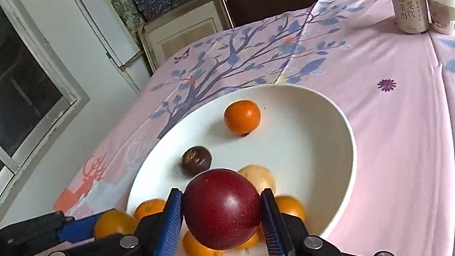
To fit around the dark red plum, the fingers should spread 39 millimetres.
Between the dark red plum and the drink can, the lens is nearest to the dark red plum.
